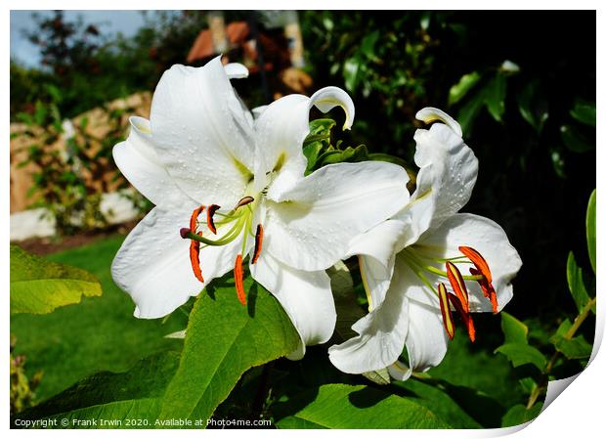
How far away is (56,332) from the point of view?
1.48 meters

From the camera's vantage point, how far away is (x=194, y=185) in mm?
304

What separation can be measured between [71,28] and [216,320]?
1.17 m

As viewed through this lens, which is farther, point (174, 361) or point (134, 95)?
point (134, 95)

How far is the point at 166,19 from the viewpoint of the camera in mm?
1571

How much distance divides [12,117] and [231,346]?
7.22 feet

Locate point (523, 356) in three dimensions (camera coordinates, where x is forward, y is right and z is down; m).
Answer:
(0.45, 0.15, 0.10)

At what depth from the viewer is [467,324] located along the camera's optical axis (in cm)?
29

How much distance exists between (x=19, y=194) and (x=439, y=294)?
2.24 m

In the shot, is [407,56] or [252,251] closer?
[252,251]

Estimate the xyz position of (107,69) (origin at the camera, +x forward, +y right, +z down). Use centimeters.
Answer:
(203, -61, -47)

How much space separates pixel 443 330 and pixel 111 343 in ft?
3.87

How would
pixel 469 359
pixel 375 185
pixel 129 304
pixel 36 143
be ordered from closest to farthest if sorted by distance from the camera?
pixel 375 185 < pixel 469 359 < pixel 129 304 < pixel 36 143

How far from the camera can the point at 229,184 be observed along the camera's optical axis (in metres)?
0.31

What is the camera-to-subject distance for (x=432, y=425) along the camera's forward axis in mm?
314

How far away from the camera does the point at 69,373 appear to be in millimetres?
1264

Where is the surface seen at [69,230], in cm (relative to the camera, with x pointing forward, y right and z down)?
(239, -86, 4)

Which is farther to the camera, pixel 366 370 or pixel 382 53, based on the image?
pixel 382 53

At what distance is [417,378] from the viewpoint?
1.38 feet

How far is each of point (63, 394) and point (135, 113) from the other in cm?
203

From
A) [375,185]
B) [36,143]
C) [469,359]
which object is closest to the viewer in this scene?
[375,185]

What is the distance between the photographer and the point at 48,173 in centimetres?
233
